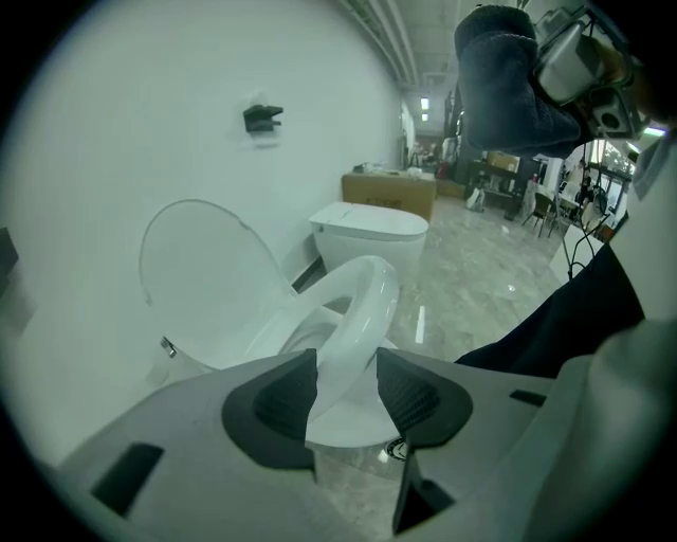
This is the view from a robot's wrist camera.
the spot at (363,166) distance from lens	1.475 metres
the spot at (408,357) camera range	0.076 metres
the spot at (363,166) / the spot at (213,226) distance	1.607 metres
